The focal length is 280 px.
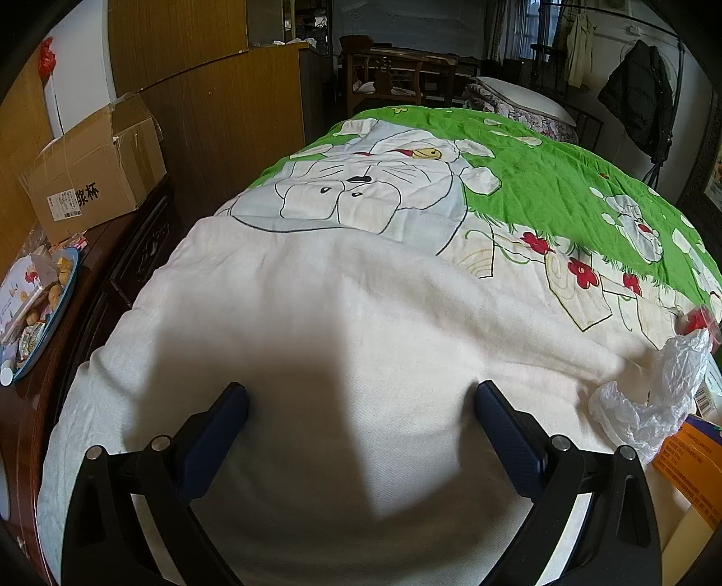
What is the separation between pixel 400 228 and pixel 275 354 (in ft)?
0.329

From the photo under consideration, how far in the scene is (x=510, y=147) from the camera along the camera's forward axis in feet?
0.961

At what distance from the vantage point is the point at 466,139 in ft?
0.971

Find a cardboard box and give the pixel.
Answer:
[95,167]

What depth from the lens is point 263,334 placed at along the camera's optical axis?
11.8cm

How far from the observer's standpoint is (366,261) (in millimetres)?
134

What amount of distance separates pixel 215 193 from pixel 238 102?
0.894ft

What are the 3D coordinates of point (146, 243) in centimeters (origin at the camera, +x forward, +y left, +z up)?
(48.8, 50.2, 14.7)

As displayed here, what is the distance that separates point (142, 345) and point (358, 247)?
0.423ft

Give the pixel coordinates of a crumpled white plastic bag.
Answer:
(654, 397)

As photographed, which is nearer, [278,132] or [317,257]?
[317,257]

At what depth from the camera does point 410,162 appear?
8.91 inches

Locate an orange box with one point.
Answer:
[691,455]

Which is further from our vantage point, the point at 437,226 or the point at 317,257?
the point at 437,226

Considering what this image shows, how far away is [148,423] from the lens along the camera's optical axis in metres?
0.089

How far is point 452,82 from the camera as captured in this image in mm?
1591

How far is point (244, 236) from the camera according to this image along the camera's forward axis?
0.154 metres

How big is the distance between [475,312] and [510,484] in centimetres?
7.7

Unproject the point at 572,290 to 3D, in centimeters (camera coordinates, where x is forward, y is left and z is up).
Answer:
(13.7, -13.0, 1.0)

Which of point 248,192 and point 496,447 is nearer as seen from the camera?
point 496,447
